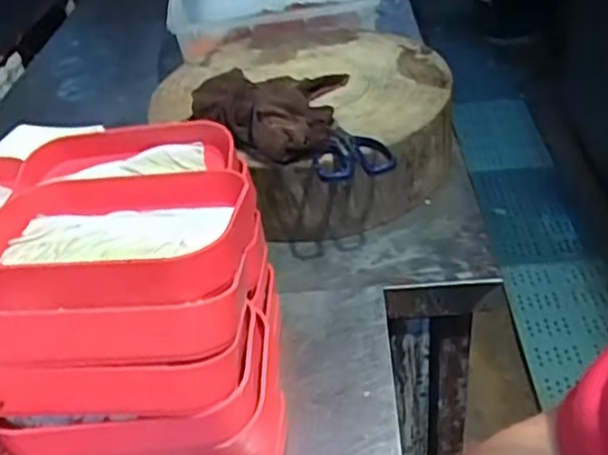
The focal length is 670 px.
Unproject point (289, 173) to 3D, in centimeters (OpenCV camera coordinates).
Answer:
(-1.6, -6.1, 75.8)

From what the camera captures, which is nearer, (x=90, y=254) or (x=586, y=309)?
(x=90, y=254)

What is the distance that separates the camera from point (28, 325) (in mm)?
404

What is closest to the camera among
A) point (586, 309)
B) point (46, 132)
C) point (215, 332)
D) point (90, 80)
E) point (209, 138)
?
point (215, 332)

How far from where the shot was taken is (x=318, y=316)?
0.708 m

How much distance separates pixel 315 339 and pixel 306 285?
8.9cm

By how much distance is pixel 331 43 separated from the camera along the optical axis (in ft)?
3.171

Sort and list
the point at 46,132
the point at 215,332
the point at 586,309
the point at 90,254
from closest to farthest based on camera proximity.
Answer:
the point at 215,332 < the point at 90,254 < the point at 46,132 < the point at 586,309

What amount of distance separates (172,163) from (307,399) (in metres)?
0.249

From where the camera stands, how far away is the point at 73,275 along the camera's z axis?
0.422 metres

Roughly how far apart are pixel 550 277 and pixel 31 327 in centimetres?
162.4

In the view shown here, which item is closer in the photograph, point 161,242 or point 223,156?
point 161,242

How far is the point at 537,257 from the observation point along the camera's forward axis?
190.2 centimetres

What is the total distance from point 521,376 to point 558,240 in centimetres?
67.2

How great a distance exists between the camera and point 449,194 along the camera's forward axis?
2.799 feet

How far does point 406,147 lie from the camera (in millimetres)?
783

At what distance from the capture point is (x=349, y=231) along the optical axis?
82.3 cm

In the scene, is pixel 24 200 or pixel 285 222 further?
pixel 285 222

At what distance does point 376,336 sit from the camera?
26.22 inches

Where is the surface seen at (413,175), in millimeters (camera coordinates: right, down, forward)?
(131, -62, 794)

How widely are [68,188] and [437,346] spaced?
0.494 m

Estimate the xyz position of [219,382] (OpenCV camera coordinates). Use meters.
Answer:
(-0.055, 0.101, 0.433)

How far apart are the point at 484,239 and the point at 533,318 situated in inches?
37.95
